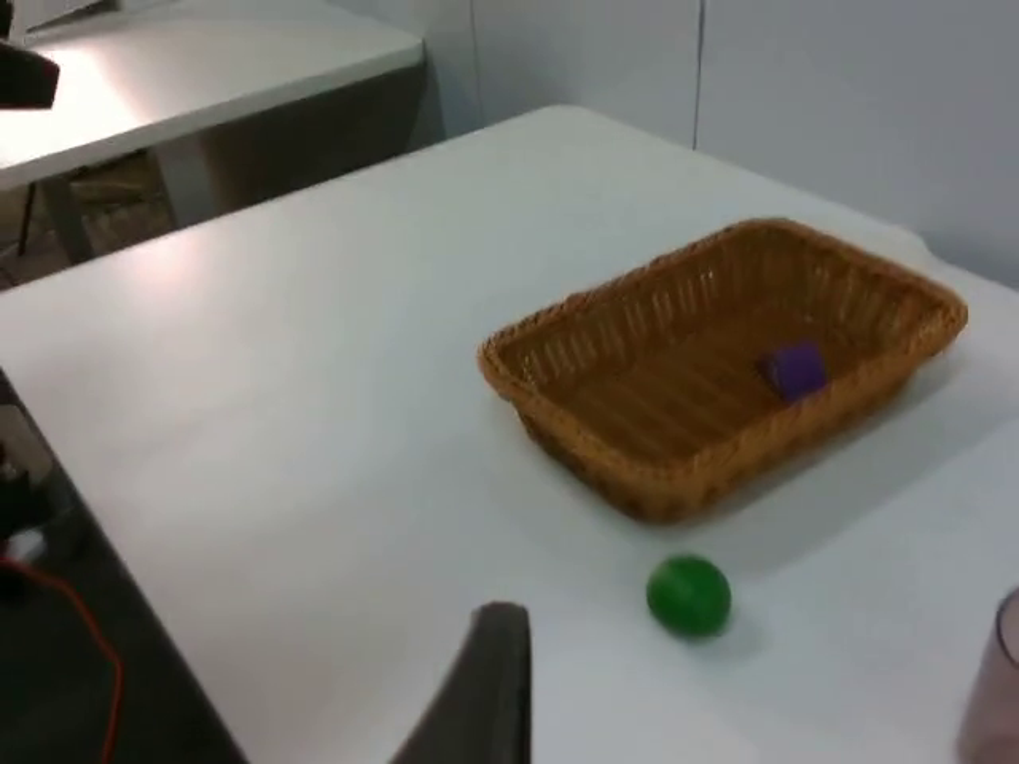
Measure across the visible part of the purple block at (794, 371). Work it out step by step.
True span ~ 3.7 cm
Edge pixels: (771, 382), (821, 359)
Span in the image = sqrt((821 - 771)**2 + (382 - 359)**2) = 55 px
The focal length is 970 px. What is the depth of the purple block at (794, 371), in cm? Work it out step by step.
Distance = focal length * true span / span in the image = 970 * 3.7 / 55 = 65.3 cm
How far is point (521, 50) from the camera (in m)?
1.219
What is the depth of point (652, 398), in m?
0.685
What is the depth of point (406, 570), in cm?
57.7
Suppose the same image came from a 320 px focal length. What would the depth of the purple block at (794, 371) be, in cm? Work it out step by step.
Distance = focal length * true span / span in the image = 320 * 3.7 / 55 = 21.5 cm
